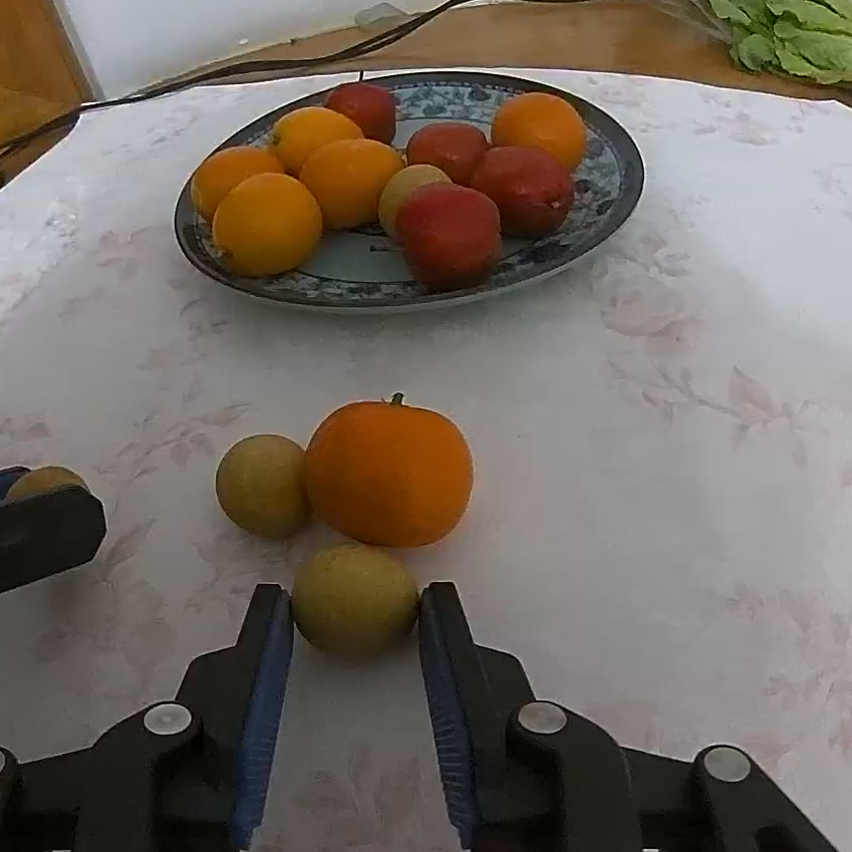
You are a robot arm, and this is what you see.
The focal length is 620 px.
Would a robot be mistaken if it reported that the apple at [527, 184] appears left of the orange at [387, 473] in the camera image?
Yes.
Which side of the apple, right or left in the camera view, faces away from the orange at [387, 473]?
Right.
